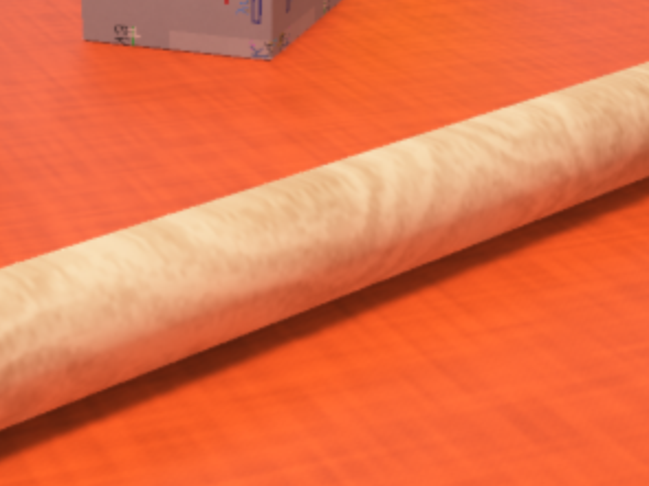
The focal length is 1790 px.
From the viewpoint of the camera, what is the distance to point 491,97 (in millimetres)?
463

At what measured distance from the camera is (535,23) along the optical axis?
1.743 feet

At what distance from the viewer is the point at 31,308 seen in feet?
0.932

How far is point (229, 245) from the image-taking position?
311 millimetres

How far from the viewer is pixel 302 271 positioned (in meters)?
0.321

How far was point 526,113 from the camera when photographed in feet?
1.217

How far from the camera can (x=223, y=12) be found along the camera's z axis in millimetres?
487

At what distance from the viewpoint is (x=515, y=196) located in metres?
0.359
